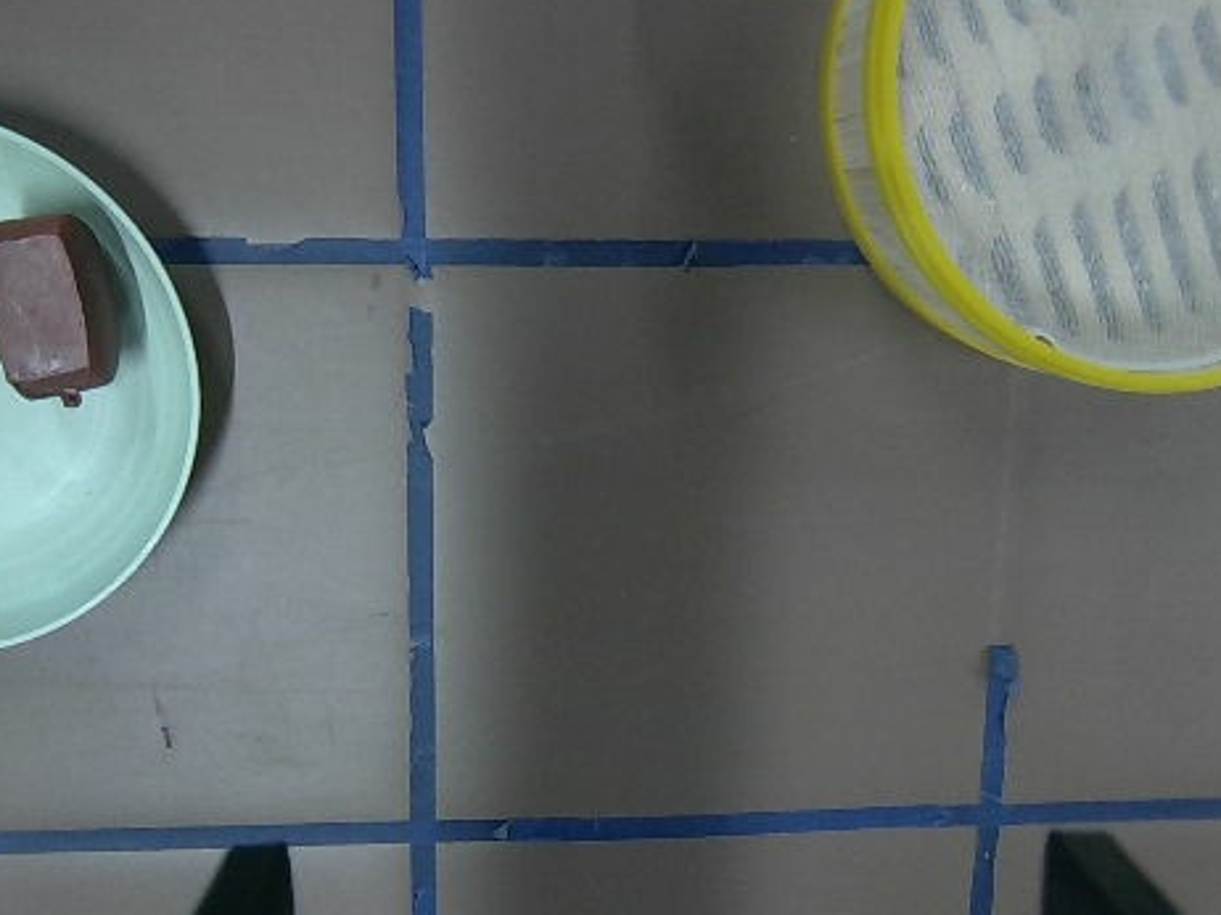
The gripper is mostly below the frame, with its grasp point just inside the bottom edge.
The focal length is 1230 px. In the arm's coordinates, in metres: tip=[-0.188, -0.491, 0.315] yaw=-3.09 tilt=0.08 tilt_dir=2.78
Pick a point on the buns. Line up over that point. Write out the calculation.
Buns: pixel (46, 305)
Where the gripper would land: (537, 458)
Error right in the picture ≈ -0.170 m
Error up in the picture ≈ 0.067 m
Picture right, in the arm's axes = (cos(yaw), sin(yaw)) = (cos(-3.09), sin(-3.09)) = (-0.999, -0.052)
Picture up, in the arm's axes = (-sin(yaw), cos(yaw)) = (0.052, -0.999)
Move = error right × picture right + error up × picture up = -0.170 × (-0.999, -0.052) + 0.067 × (0.052, -0.999) = (0.173, -0.058) m
Goal = tip + move = (-0.188, -0.491) + (0.173, -0.058) = (-0.015, -0.549) m
Distance to move = √(0.173² + (-0.058)²) = 0.182 m
Lined up before moving (within 0.02 m)? 0.182 ≥ 0.02, so no
